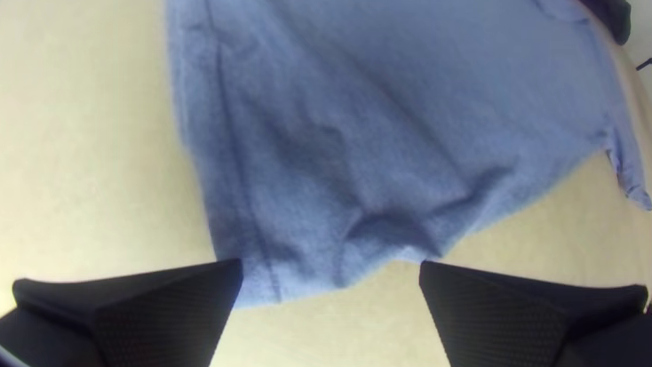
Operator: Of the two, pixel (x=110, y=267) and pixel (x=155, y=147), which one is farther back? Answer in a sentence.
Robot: Pixel (x=155, y=147), it's more distant.
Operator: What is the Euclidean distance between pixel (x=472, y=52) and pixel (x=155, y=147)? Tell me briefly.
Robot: approx 23.9 cm
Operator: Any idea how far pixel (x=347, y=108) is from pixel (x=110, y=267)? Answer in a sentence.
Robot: My estimate is 15.3 cm.
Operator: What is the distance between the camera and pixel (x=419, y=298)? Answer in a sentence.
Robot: It's roughly 15.3 cm from the lens.
